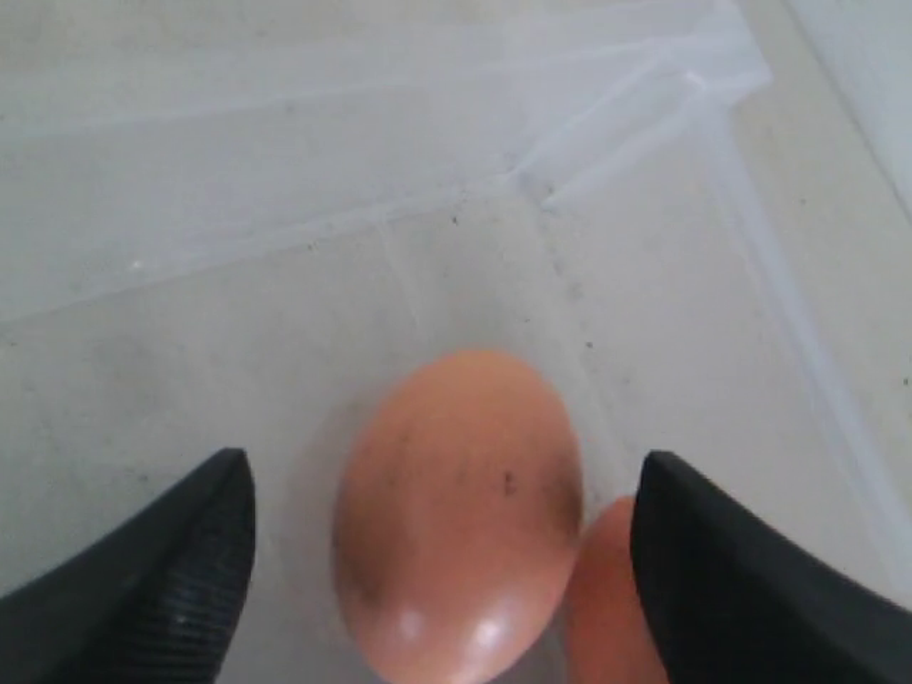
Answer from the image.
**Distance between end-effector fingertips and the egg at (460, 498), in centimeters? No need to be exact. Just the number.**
1

